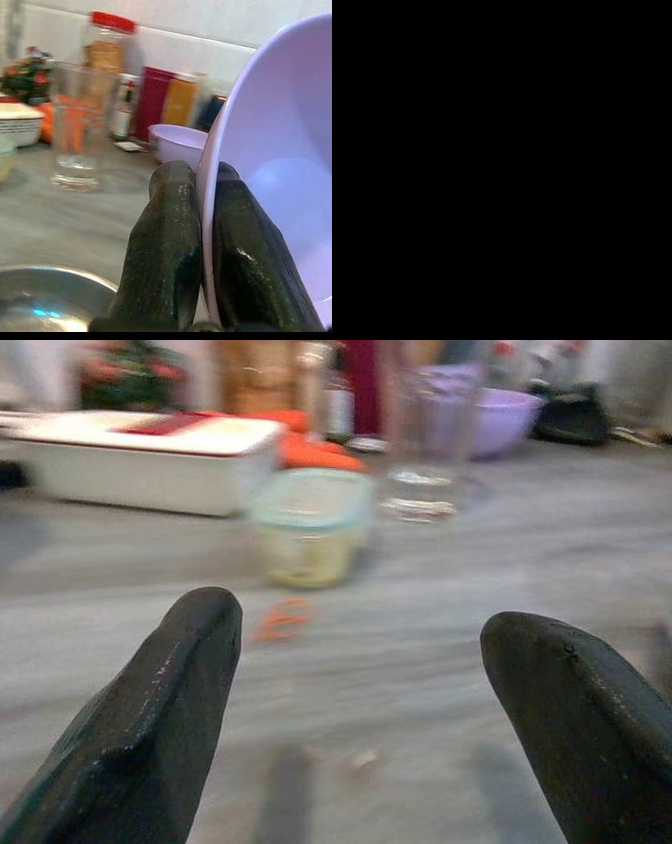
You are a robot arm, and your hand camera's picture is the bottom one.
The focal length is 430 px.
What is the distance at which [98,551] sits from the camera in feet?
0.94

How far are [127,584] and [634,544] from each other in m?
0.34

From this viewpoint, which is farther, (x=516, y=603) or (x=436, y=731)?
(x=516, y=603)

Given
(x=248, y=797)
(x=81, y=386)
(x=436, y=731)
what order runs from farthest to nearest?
(x=81, y=386)
(x=436, y=731)
(x=248, y=797)

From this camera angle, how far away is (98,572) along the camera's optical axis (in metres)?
0.26

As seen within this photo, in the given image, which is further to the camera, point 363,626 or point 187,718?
point 363,626

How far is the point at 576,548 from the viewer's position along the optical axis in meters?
0.30

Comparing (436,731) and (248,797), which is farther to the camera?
(436,731)

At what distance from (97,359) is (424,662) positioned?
1.545ft

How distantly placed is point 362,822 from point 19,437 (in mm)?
376

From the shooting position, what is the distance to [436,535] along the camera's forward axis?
31.3 centimetres

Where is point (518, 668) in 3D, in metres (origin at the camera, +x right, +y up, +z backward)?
(0.038, -0.017, -0.090)

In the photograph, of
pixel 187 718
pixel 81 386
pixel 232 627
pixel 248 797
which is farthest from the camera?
pixel 81 386

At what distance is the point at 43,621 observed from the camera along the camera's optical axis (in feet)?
0.72

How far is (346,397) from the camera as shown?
51.4cm

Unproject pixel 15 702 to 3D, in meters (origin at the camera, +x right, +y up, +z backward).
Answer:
(-0.132, -0.045, -0.172)

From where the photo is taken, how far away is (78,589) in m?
0.24

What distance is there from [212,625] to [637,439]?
685mm

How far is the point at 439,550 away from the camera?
0.961 ft

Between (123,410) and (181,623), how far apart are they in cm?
47.3

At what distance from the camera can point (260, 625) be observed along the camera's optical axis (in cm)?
21.8

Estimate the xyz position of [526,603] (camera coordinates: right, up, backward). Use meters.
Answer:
(0.104, -0.008, -0.236)

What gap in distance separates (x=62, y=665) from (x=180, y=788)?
15.8cm
